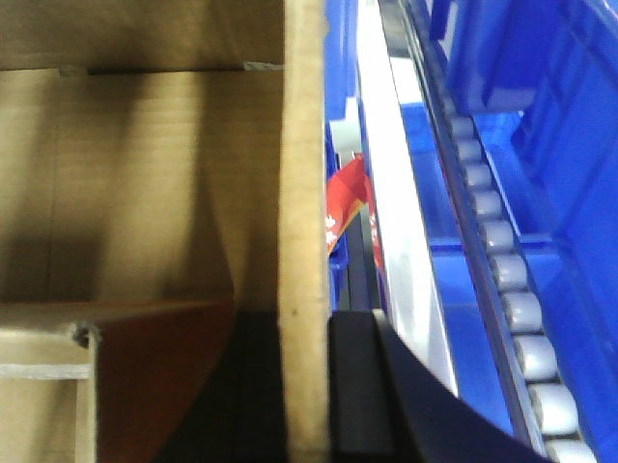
Could you figure out which of the point at 93,40 and the point at 370,369 is farther away?
The point at 93,40 is further away.
I want the one farther from the camera, the point at 19,440 or the point at 192,392.
The point at 19,440 is further away.
Under 1.4 m from the camera, the point at 373,34? Answer yes or no.
Yes
